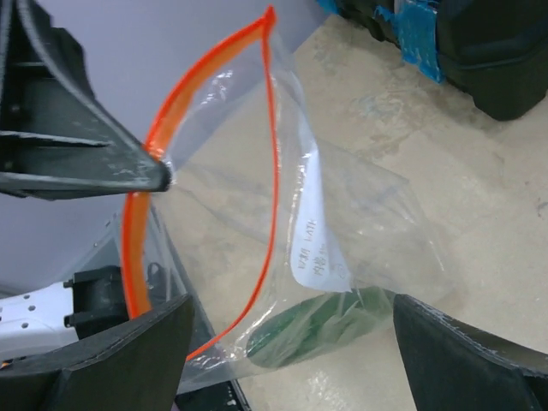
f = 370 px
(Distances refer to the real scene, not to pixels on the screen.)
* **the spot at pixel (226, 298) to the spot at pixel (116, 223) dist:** 31.5 centimetres
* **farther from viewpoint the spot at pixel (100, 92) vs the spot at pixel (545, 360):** The spot at pixel (100, 92)
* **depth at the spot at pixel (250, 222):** 53.7 centimetres
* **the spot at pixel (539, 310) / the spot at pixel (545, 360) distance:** 30.0 centimetres
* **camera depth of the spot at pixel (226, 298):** 50.2 centimetres
